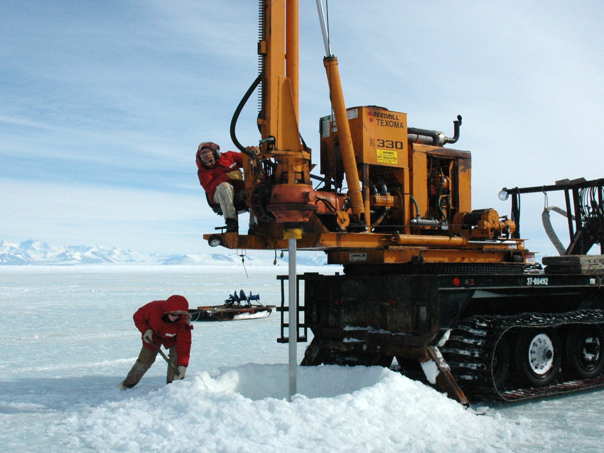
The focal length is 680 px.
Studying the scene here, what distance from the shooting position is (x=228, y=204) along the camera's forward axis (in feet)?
23.2

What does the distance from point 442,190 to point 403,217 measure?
84 cm

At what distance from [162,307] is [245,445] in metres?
2.75

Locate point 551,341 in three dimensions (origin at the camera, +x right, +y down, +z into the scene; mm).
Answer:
(3023, 1395, 8383)

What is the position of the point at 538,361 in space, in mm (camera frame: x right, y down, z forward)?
(2817, 1613, 8251)

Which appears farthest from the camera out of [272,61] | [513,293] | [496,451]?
[513,293]

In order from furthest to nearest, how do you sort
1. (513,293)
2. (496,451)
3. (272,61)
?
(513,293), (272,61), (496,451)

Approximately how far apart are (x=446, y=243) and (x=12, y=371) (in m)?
6.54

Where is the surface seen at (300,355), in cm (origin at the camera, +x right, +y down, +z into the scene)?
(-3, 225, 1185)

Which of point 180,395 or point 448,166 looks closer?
point 180,395

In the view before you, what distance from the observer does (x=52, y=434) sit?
620 centimetres

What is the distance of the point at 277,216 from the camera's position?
6.53m

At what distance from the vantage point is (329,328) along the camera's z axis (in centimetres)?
854

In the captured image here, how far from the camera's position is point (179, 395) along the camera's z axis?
646 cm

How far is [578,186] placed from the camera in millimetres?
11132

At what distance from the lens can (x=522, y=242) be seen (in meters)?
9.10

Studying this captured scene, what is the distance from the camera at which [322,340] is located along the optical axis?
340 inches

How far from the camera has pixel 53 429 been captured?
633 centimetres

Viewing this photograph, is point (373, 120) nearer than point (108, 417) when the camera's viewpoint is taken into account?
No

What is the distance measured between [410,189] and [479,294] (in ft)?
4.66

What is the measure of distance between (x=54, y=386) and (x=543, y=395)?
5957 millimetres

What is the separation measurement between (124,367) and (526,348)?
18.9ft
